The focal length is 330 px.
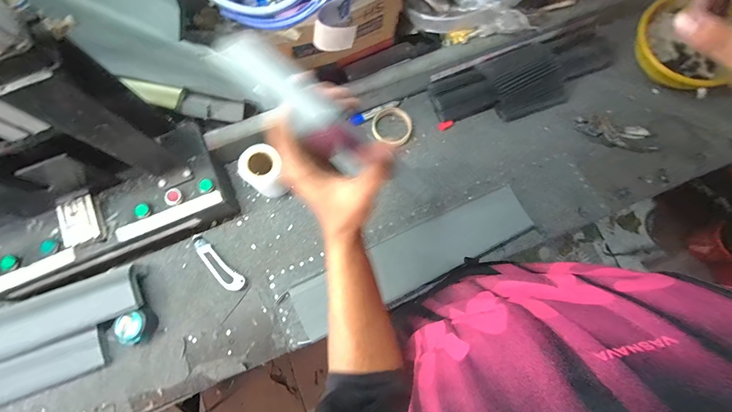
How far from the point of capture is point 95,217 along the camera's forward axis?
1.923ft

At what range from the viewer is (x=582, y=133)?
2.421 feet

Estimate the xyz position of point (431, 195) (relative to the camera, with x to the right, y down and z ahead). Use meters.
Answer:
(0.142, -0.022, 0.708)

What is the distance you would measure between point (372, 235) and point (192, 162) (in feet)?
1.26

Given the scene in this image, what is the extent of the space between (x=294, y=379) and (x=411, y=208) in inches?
44.80

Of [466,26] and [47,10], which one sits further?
[466,26]

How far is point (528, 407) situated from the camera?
206 mm

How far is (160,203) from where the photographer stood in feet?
2.02

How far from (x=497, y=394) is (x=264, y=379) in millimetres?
1468

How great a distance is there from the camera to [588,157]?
72.9 centimetres

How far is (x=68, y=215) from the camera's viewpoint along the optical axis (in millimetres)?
582

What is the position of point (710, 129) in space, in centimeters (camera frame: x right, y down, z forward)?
(77.3, -17.1, 74.1)

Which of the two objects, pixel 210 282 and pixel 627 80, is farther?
pixel 627 80

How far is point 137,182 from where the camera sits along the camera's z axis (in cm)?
63.1

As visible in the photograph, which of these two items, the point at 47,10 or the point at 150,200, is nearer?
the point at 47,10

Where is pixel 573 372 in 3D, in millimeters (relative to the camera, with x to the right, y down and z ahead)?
(135, 108, 214)

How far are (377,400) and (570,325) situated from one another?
20.8 centimetres

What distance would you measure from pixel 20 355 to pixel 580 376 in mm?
863

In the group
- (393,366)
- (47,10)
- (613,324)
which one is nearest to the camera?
(613,324)

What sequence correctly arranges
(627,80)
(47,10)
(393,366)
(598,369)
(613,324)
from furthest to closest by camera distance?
(627,80) → (47,10) → (393,366) → (613,324) → (598,369)

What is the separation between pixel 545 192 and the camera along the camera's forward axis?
707 mm

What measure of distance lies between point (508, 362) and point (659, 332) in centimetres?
10.2

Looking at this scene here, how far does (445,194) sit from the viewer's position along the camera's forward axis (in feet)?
2.34
